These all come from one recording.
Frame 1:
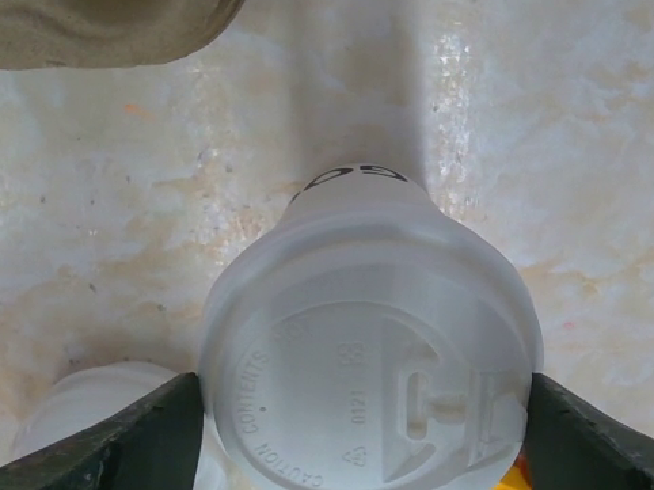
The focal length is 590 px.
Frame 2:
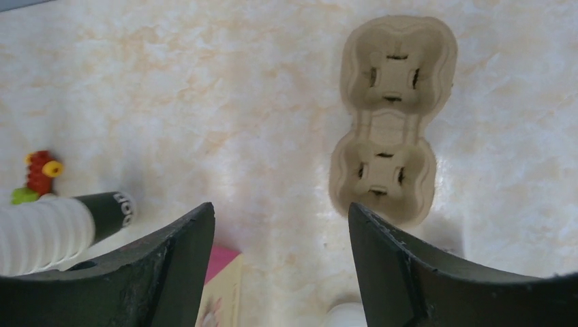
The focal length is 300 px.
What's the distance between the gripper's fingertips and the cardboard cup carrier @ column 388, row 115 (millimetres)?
about 196 millimeters
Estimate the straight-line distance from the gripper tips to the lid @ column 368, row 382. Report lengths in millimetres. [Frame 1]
about 16 millimeters
